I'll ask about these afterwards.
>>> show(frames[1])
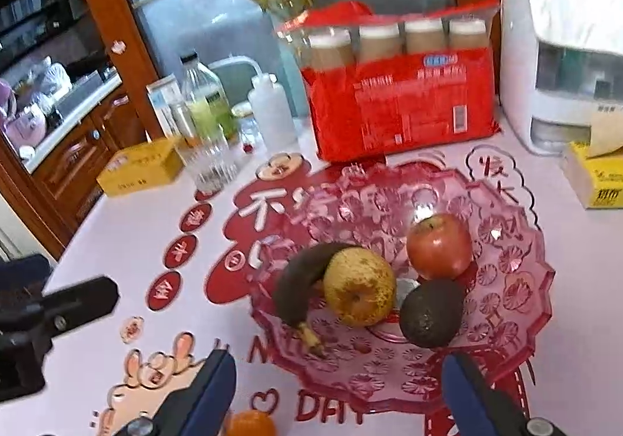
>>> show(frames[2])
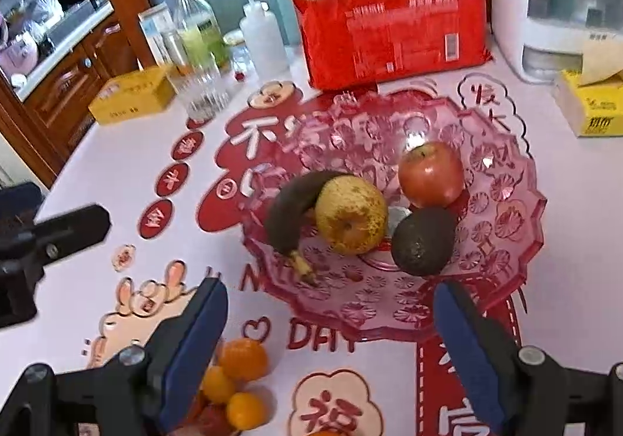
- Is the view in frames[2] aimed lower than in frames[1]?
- yes
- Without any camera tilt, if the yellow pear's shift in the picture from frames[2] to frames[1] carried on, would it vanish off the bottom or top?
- bottom
